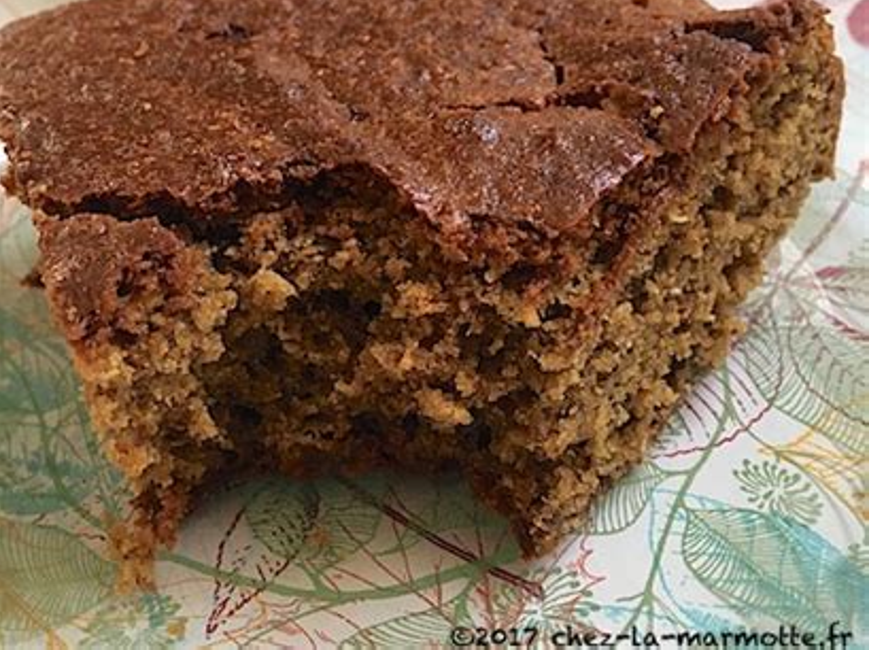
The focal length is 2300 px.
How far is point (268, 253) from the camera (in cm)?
29.9
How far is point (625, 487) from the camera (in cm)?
30.8
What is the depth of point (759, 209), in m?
0.326
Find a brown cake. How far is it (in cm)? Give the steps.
Location: (406, 215)
Edge pixels: (43, 247), (827, 170)
Size in pixels = √((827 - 43)² + (247 - 170)²) = 788 px
Actual size ≈ 10.5 cm
Depth = focal length × actual size / size in pixels = 2300 × 10.5 / 788 = 30.6 cm
